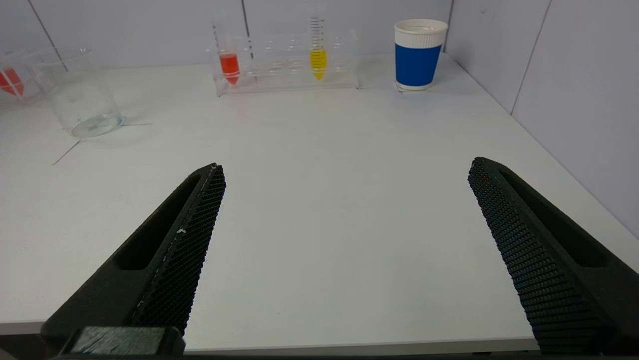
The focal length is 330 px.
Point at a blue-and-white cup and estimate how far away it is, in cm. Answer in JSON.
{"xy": [420, 33], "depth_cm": 45.6}
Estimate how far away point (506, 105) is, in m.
0.460
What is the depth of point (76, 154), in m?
0.420
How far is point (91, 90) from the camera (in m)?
0.425
